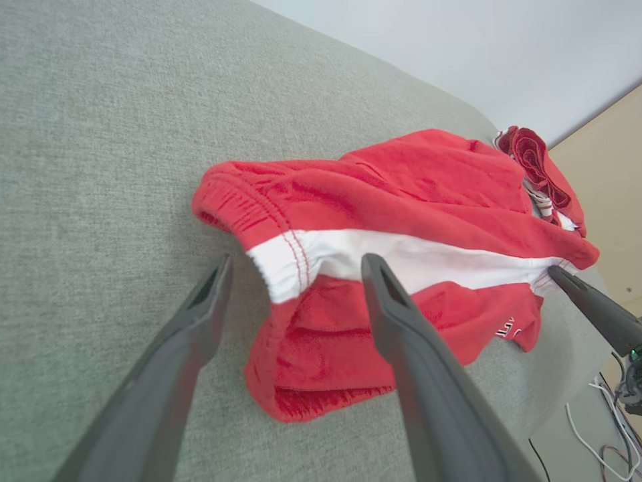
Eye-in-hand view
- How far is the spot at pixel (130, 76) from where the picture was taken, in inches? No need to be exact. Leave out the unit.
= 6
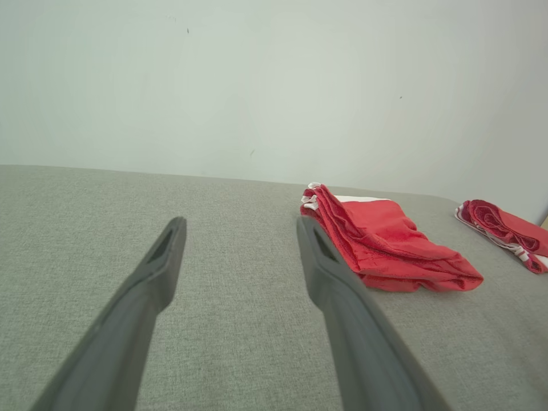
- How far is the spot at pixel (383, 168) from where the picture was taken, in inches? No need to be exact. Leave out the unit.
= 33
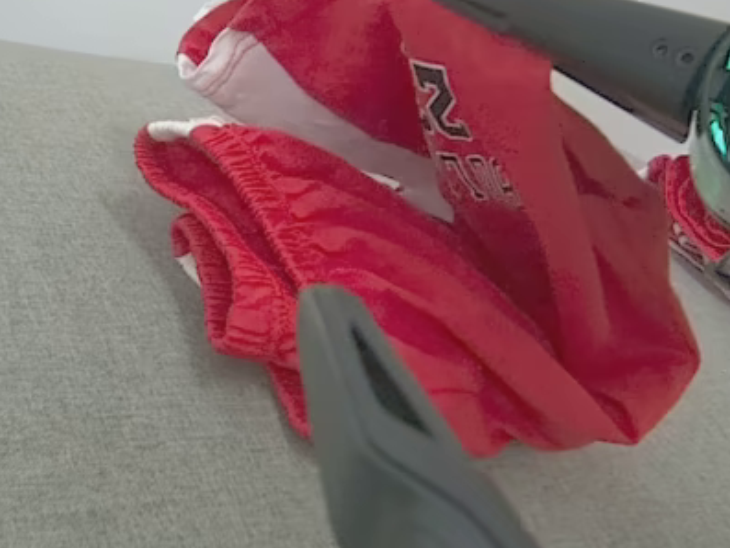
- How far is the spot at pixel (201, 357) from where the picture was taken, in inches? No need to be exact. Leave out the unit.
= 11
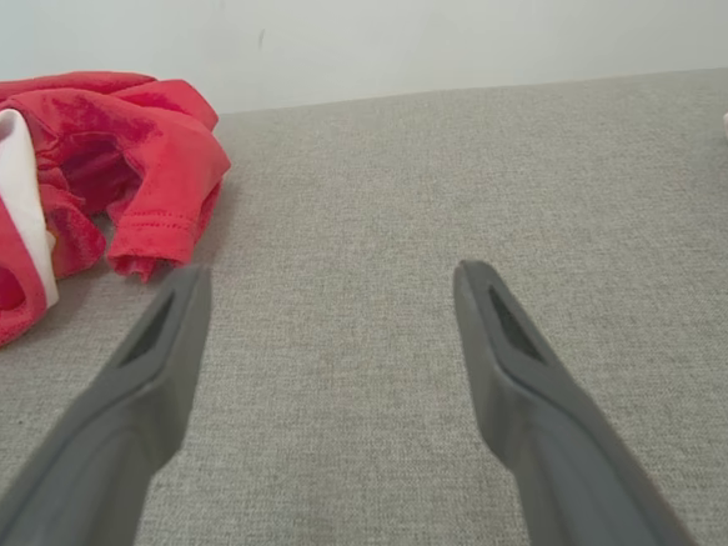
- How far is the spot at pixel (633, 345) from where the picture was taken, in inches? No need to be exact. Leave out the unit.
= 8
